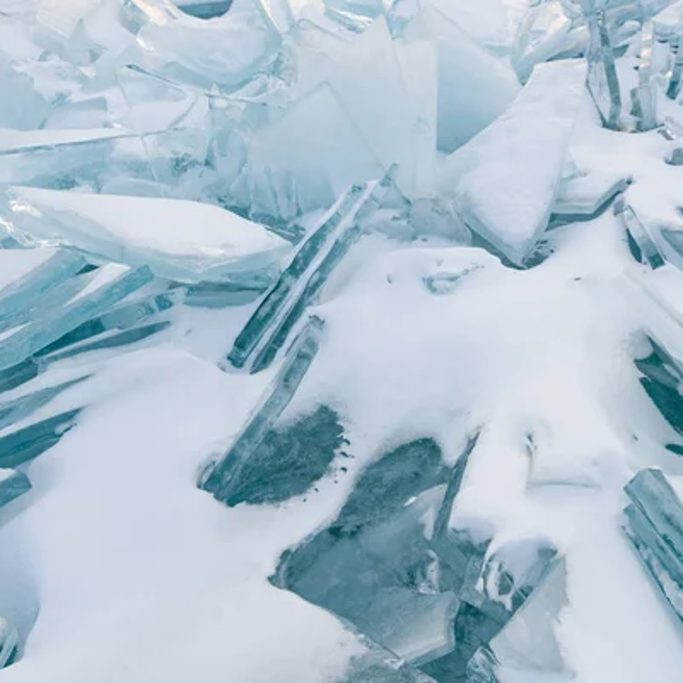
> Distance from camera to the ice shard at (x=149, y=233): does it exceed 500 centimeters?
(A) No
(B) Yes
A
> The spot at (x=5, y=161) — depth?
(A) 167 centimeters
(B) 342 centimeters
(C) 703 centimeters
B
> What's the depth of the spot at (x=274, y=453) in this frame?
(A) 419 centimeters
(B) 281 centimeters
(C) 189 centimeters
B
> Camera distance of the spot at (x=470, y=330)?
(A) 545 centimeters
(B) 169 centimeters
(C) 303 centimeters
C
> Can you tell if the spot at (x=89, y=245) is more than 100 centimeters away from the camera?
(A) Yes
(B) No
A
